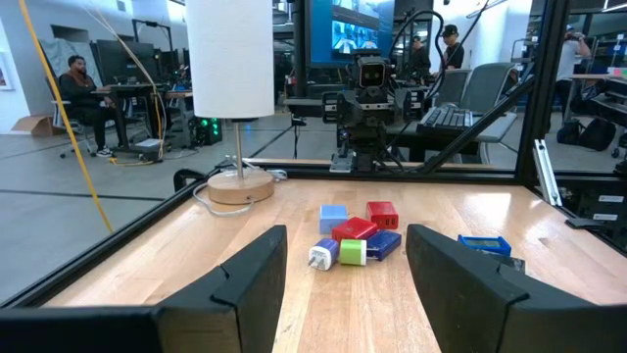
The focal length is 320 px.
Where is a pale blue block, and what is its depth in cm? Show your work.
Position in the image: (334, 214)
Edge pixels: (319, 219), (347, 219)
Span in pixels = 347 - 319 = 28 px
Physical span: about 4.3 cm
Distance = focal length * physical span / span in pixels = 320 * 4.3 / 28 = 49.1 cm
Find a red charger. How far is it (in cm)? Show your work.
Position in the image: (382, 215)
Edge pixels: (366, 215), (398, 215)
Span in pixels = 398 - 366 = 32 px
Physical span: about 5.0 cm
Distance = focal length * physical span / span in pixels = 320 * 5.0 / 32 = 50.0 cm
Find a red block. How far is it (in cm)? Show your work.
Position in the image: (358, 229)
Edge pixels: (333, 230), (377, 227)
Span in pixels = sqrt((377 - 333)^2 + (230 - 227)^2) = 44 px
Physical span: about 6.6 cm
Distance = focal length * physical span / span in pixels = 320 * 6.6 / 44 = 48.0 cm
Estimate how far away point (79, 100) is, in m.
4.135
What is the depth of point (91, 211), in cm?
276.1
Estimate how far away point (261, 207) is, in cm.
61.6
